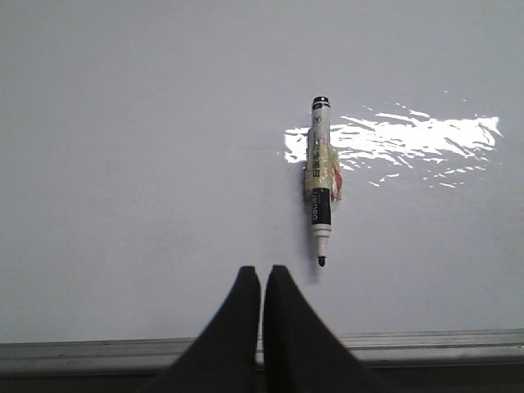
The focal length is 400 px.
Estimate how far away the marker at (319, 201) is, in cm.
32.4
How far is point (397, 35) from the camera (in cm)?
39.4
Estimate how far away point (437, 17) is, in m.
0.402
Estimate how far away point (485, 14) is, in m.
0.404
